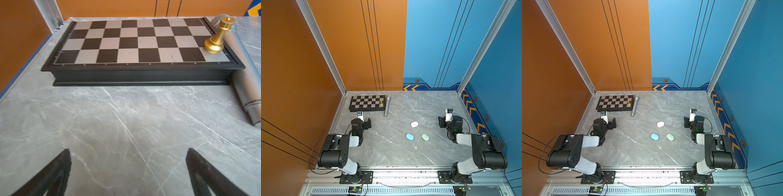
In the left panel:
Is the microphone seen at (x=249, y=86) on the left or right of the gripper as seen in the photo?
Right.
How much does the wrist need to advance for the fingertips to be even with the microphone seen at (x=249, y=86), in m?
About 0.088 m.
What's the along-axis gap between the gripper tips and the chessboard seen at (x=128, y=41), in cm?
About 18.2 cm.
